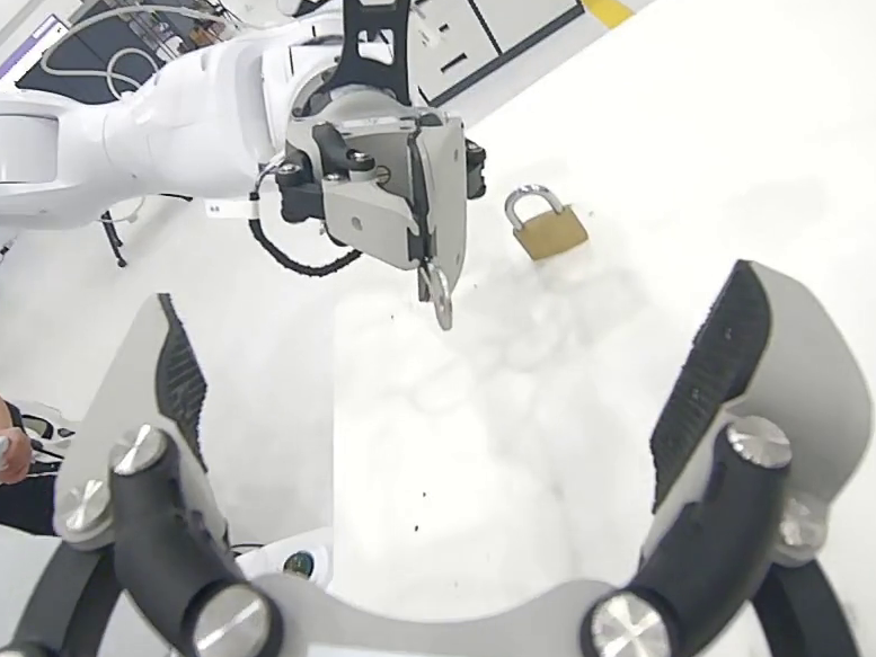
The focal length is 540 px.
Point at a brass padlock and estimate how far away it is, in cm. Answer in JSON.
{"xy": [557, 231], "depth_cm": 38.6}
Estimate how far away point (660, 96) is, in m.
0.43
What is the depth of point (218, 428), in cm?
206.5
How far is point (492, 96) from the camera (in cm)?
231.8
